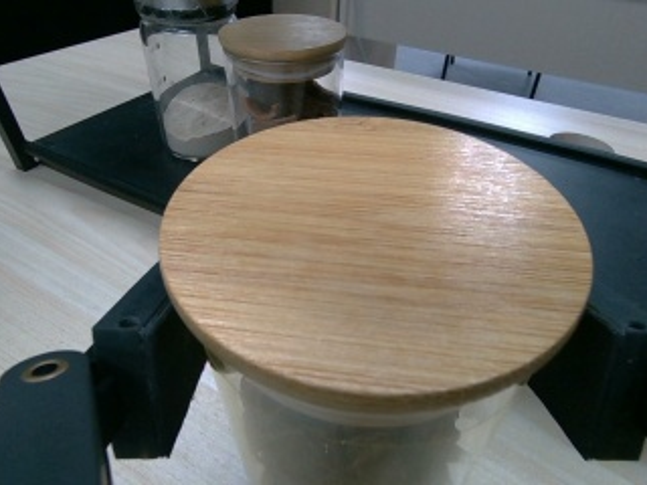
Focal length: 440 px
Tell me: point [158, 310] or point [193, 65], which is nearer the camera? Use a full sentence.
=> When point [158, 310] and point [193, 65] are compared by distance to the camera, the closer is point [158, 310].
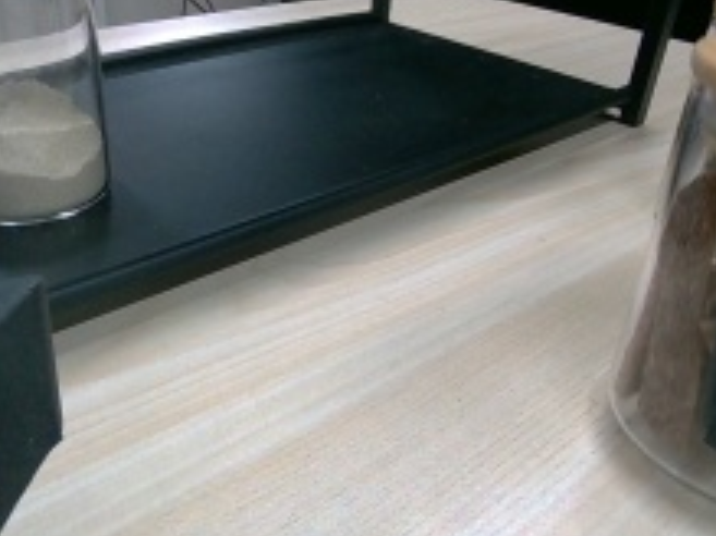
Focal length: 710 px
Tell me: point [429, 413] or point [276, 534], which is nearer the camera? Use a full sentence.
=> When point [429, 413] and point [276, 534] are compared by distance to the camera, the closer is point [276, 534].
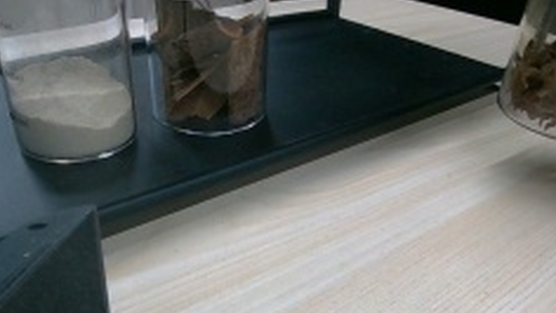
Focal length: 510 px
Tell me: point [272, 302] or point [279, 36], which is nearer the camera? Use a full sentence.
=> When point [272, 302] and point [279, 36] are compared by distance to the camera, the closer is point [272, 302].
